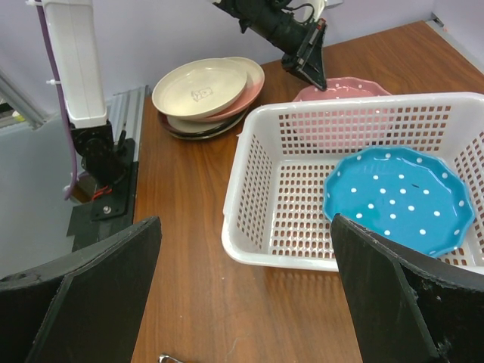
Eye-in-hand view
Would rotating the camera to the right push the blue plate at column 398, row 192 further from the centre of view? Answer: no
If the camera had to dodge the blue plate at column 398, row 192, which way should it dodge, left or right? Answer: left
